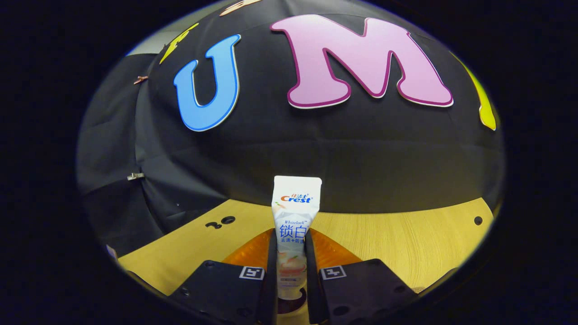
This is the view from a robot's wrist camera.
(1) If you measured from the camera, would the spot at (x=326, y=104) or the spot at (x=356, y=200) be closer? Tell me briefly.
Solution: The nearer one is the spot at (x=326, y=104).
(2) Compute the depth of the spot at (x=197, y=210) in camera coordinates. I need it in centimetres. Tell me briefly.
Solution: About 61.3 centimeters from the camera.
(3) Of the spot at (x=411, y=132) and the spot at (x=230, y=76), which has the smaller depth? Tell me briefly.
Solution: That's the spot at (x=411, y=132).
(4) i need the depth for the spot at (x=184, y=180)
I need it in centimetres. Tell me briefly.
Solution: 56.2 centimeters, roughly.
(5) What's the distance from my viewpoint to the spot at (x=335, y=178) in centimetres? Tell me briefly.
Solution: Somewhere near 33.0 centimeters.
